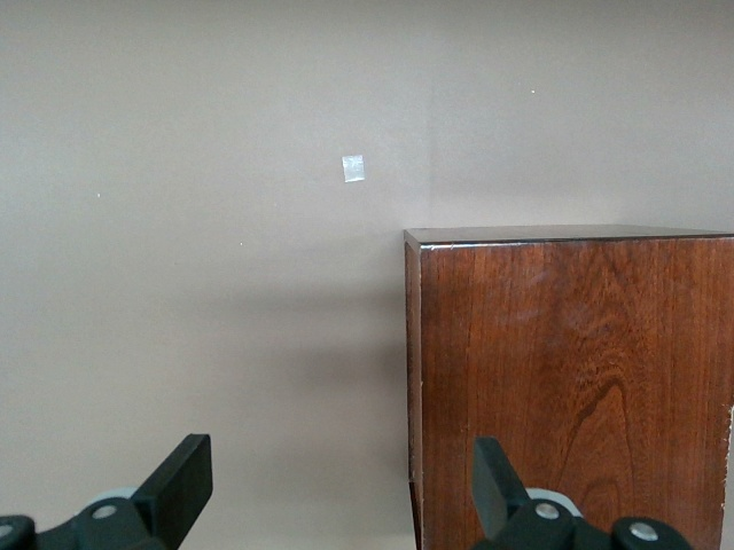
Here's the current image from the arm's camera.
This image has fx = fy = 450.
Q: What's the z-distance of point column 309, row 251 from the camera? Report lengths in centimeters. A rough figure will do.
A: 55 centimeters, roughly.
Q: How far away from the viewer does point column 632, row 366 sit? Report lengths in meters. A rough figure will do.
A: Close to 0.35 meters.
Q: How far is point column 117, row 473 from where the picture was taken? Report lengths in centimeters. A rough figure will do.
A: The camera is 60 centimeters from point column 117, row 473.
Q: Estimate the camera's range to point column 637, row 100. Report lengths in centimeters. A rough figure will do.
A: 52 centimeters.
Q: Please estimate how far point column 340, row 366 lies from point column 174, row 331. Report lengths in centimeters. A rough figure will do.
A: Straight line: 22 centimeters.
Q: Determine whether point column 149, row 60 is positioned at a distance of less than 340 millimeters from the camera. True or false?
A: False
